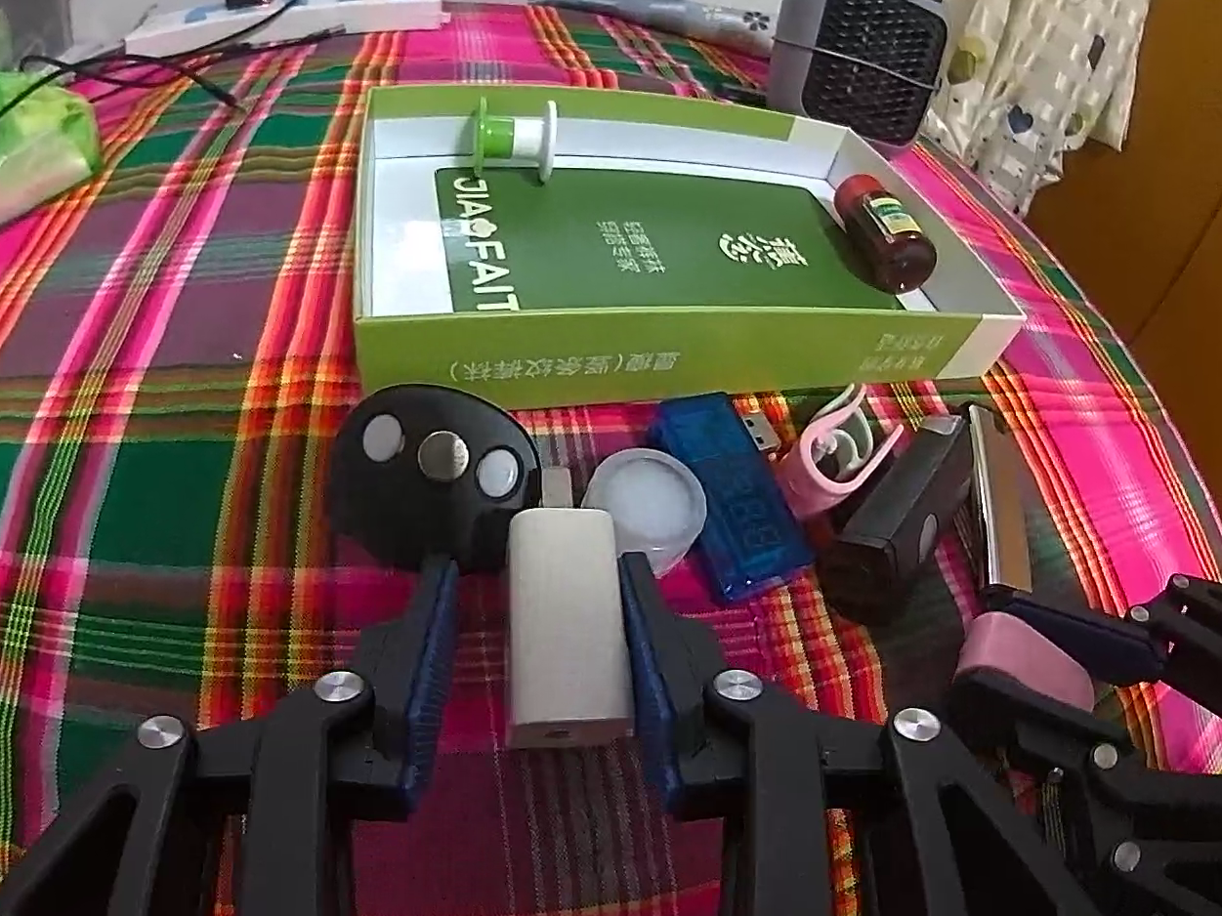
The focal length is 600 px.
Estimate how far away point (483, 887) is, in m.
0.088
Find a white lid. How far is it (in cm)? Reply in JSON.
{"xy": [651, 505], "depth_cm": 12.7}
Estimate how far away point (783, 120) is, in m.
0.249
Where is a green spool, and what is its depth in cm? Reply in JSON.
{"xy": [519, 139], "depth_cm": 21.4}
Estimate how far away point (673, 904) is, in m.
0.087
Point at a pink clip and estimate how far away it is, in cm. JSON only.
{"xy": [836, 451], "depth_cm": 15.3}
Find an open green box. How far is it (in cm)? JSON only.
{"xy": [631, 358], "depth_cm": 14.9}
